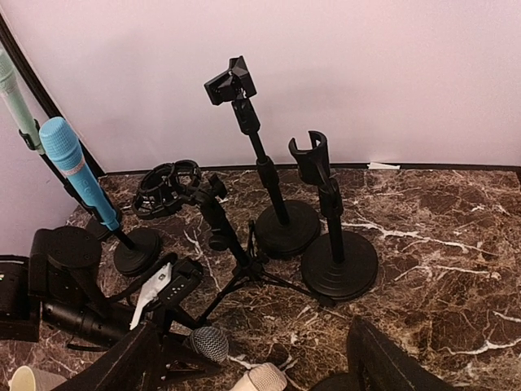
From the wrist camera's view, if the gripper slides left, is it moving away from or toward the bright blue microphone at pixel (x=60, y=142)?
Toward.
If one sentence says the bright blue microphone is not left of centre and another says the bright blue microphone is not right of centre, which sentence is wrong, the first or the second?
The first.
